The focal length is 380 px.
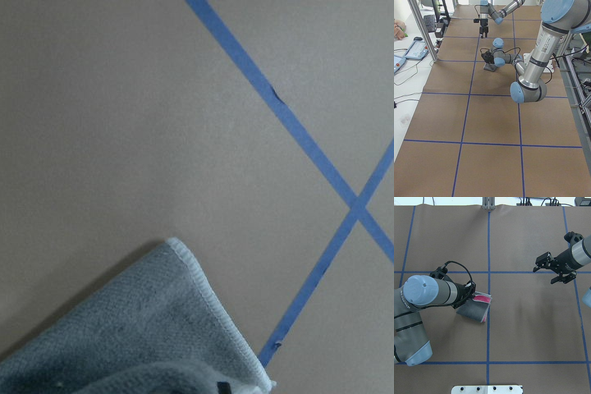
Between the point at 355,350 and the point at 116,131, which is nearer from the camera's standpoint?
the point at 116,131

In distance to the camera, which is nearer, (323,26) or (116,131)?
(116,131)

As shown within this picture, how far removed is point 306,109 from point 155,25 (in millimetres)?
105

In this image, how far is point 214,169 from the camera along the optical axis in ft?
0.686

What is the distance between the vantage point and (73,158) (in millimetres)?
174

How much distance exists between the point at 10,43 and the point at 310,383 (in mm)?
256

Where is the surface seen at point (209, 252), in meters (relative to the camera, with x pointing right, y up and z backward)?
(0.007, -0.030, -0.209)

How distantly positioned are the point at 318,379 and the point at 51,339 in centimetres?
17.6

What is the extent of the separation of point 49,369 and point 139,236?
2.84 inches

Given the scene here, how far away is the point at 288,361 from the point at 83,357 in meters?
0.131

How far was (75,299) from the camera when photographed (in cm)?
17.5

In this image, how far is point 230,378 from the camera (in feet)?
0.695

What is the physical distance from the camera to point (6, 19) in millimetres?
159

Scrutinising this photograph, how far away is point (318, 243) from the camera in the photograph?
0.247 m

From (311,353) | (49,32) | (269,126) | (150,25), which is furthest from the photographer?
(311,353)

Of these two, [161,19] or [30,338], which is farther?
[161,19]

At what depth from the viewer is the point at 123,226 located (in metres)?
0.186

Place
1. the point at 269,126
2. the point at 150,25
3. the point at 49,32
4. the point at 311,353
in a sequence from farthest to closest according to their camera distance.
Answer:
the point at 311,353
the point at 269,126
the point at 150,25
the point at 49,32

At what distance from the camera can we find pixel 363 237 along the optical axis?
0.266 meters

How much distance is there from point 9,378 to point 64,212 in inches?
2.92

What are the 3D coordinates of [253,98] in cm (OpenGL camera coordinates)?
(3.2, 5.6, -21.9)

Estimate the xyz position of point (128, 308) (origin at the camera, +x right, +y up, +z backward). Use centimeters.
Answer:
(-3.3, -5.4, -18.2)

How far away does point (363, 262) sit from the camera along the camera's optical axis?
26.7 centimetres
